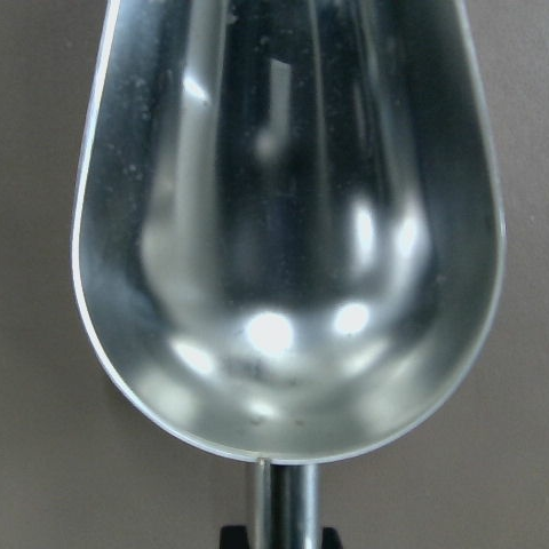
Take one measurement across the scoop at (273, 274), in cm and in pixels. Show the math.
Real size ≈ 12.5 cm
Edge pixels: (73, 274), (500, 274)
Size in the image = 500 - 73 = 427 px
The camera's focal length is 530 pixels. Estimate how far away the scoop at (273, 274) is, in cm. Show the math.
Distance = focal length · real size / size in the image = 530 · 12.5 / 427 = 15.5 cm
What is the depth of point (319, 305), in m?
0.153
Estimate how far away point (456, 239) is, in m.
0.158
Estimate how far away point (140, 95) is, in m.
0.150
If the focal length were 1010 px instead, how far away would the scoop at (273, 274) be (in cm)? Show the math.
Distance = focal length · real size / size in the image = 1010 · 12.5 / 427 = 29.6 cm
